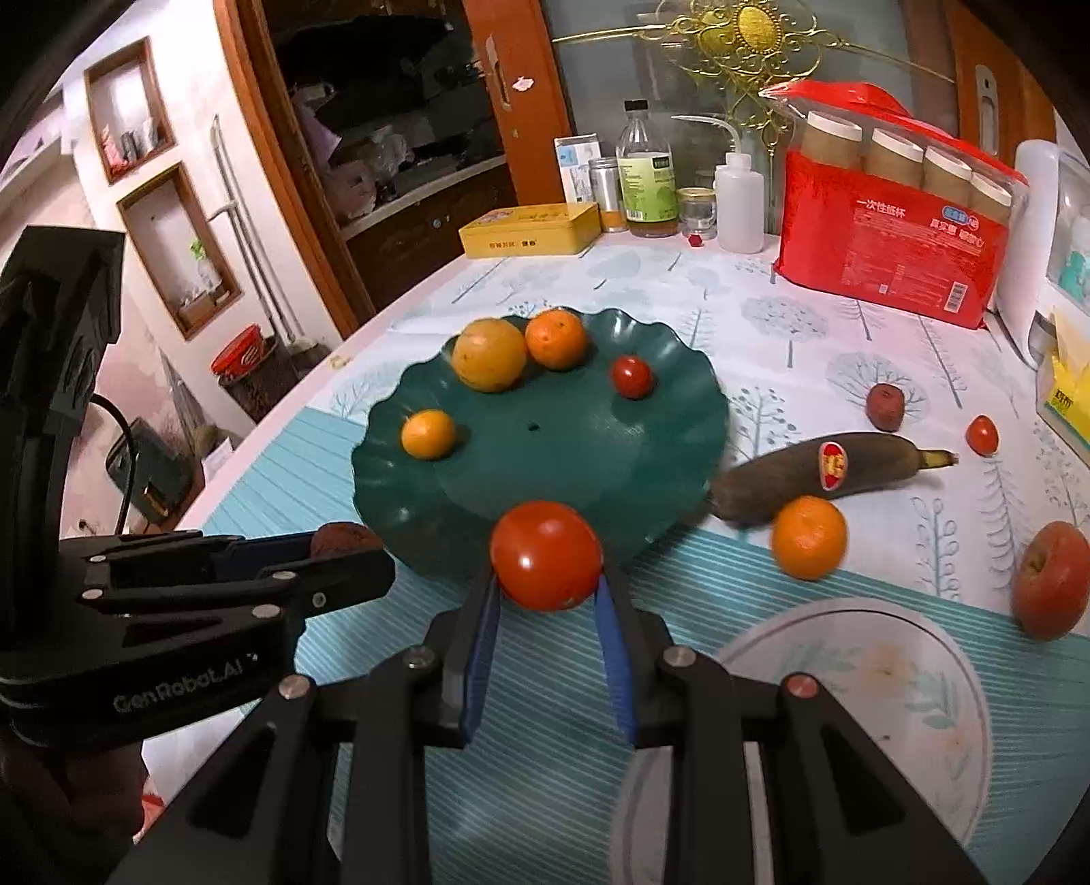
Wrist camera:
Looking at the image, the tomato at [543, 551] is positioned relative to the yellow tissue box at [554, 229] in this vertical direction: down.
the tomato at [543, 551] is the destination; in depth from the camera, the yellow tissue box at [554, 229] goes closer
